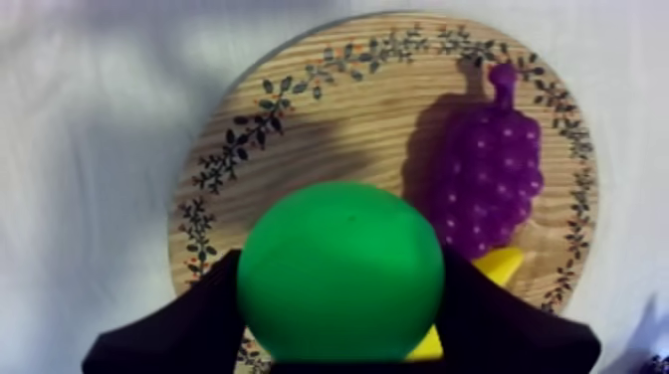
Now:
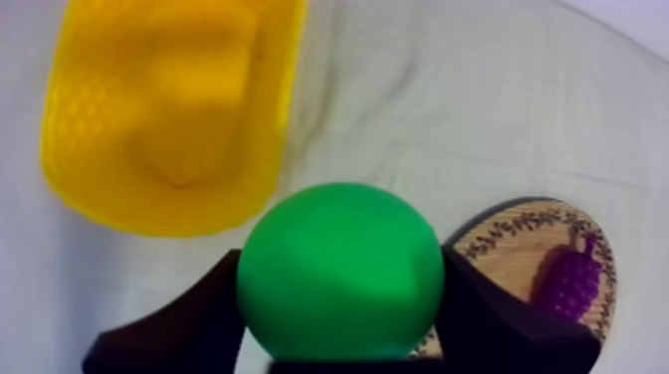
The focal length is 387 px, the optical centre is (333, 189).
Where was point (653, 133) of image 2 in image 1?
out of view
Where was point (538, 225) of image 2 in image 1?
[374, 66]
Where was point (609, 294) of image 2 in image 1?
[582, 173]
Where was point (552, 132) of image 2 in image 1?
out of view
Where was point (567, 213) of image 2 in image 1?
[444, 32]
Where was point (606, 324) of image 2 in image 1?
[588, 224]
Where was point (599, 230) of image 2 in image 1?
[532, 56]
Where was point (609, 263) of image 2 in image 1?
[570, 116]
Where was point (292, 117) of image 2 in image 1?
out of view
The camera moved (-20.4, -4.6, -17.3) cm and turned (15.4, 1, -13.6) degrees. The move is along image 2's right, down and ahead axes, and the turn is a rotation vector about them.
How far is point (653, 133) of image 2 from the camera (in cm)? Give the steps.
Match in image 1: out of view, so can't triangulate
Depth by eye ≈ 42.7 cm
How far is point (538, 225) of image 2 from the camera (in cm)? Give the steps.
Match in image 1: (374, 66)
Lens distortion: too large to triangulate
Depth by eye ≈ 39.3 cm
